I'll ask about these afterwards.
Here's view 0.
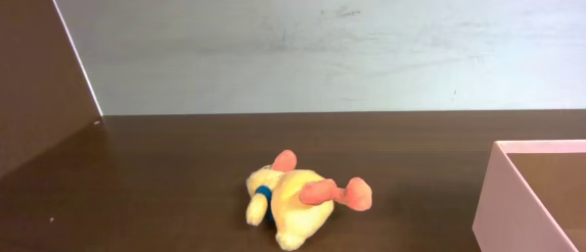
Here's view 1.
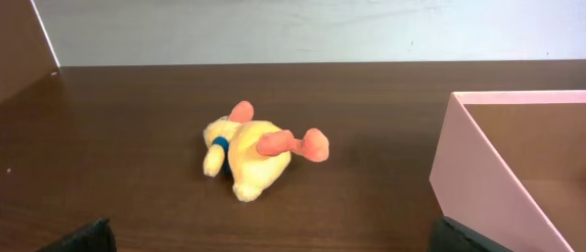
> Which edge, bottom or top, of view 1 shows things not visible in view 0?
bottom
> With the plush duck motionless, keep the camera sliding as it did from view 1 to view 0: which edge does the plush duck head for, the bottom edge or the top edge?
the bottom edge
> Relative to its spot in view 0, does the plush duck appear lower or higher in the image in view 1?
higher
